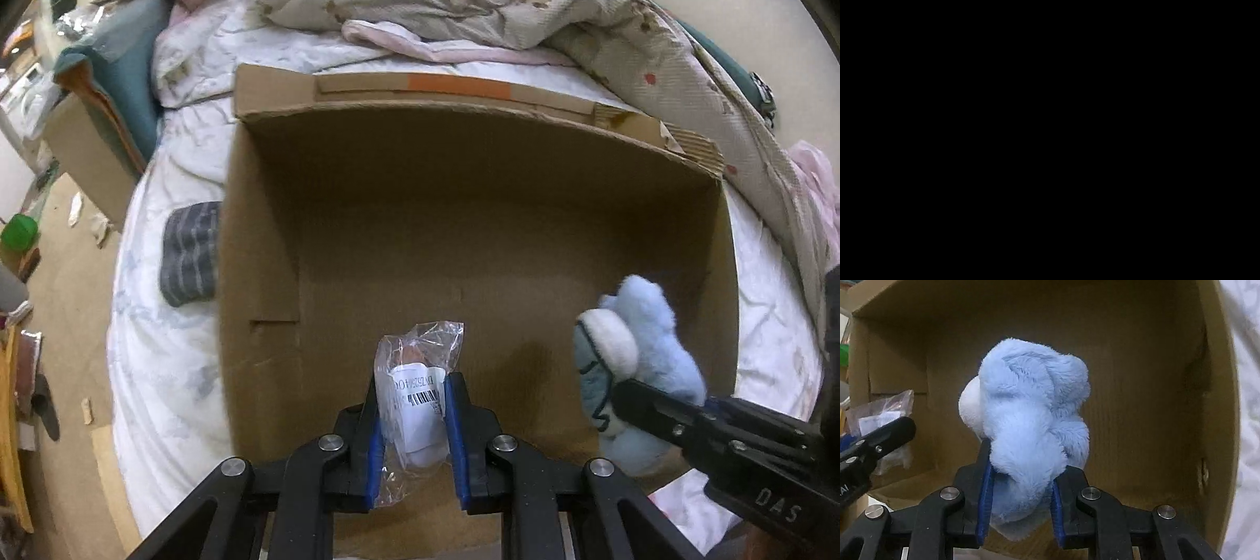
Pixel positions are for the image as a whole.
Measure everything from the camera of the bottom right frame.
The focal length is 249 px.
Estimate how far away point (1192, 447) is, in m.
0.141
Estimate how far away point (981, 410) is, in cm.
11.9
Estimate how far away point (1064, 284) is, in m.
0.196
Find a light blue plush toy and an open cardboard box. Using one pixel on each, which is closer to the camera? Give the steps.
Light blue plush toy: at (1031, 403), depth ~ 11.0 cm
Open cardboard box: at (1212, 314), depth ~ 8.0 cm
Depths: 8.0 < 11.0
Closer: open cardboard box
